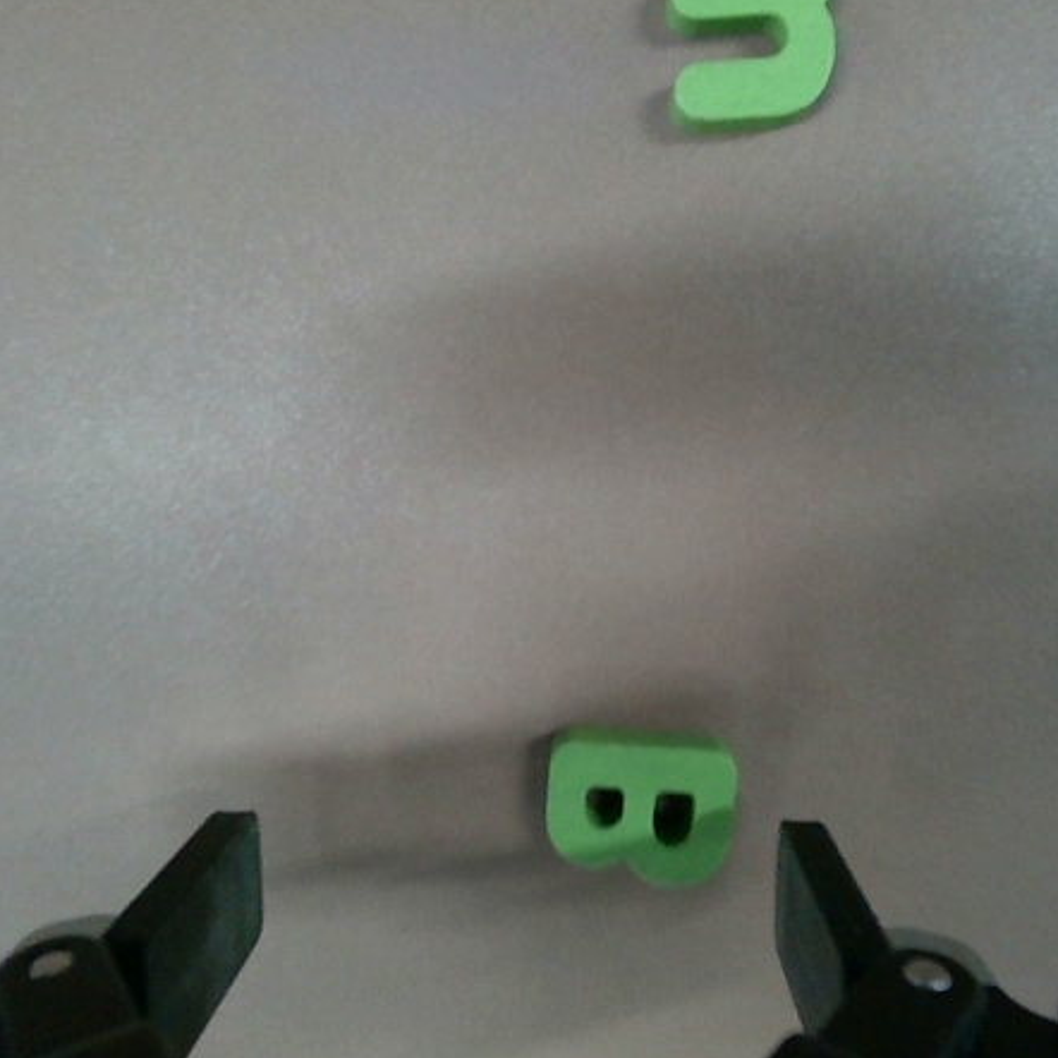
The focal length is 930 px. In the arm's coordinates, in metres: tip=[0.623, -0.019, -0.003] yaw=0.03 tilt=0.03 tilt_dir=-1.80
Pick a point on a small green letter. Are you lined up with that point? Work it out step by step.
Small green letter: pixel (642, 800)
Where the gripper would land: (520, 858)
Offset right in the picture: about 0.022 m
Offset up in the picture: about 0.013 m
Picture right, in the arm's axes = (cos(yaw), sin(yaw)) = (cos(0.03), sin(0.03)) = (1.000, 0.030)
Picture up, in the arm's axes = (-sin(yaw), cos(yaw)) = (-0.030, 1.000)
Move = offset right * picture right + offset up * picture up = 0.022 * (1.000, 0.030) + 0.013 * (-0.030, 1.000) = (0.022, 0.014) m
New position = tip + move = (0.623, -0.019) + (0.022, 0.014) = (0.645, -0.005) m
Distance to move = sqrt(0.022^2 + 0.014^2) = 0.026 m
Lined up (within 0.02 m)? 0.026 >= 0.02, so no
